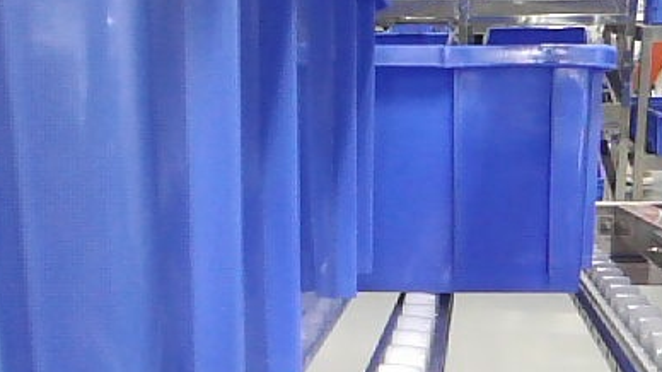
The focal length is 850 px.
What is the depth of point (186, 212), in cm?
20.5
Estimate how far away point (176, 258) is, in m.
0.200
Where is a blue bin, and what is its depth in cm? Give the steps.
Location: (483, 127)
Edges: (478, 289), (497, 47)
Span in pixels = √((497 − 478)² + (289 − 47)²) = 243 px
Real span ≈ 17.1 cm
Distance from the camera = focal length × real span ÷ span in pixels = 850 × 17.1 ÷ 243 = 59.8 cm
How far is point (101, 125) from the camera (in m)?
0.175
